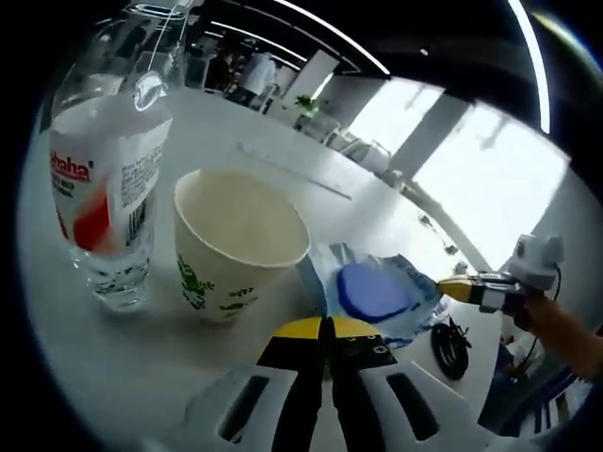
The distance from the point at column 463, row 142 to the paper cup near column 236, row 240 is 3.057 m.
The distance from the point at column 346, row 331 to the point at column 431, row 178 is 2.877 m.
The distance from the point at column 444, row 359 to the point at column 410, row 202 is 1.306 m.
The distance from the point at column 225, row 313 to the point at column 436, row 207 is 2.671 m.
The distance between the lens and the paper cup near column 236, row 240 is 0.122 m.
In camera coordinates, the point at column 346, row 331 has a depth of 0.089 m.
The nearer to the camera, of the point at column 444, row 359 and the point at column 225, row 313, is the point at column 225, row 313.
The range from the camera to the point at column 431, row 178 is 2.390 m.
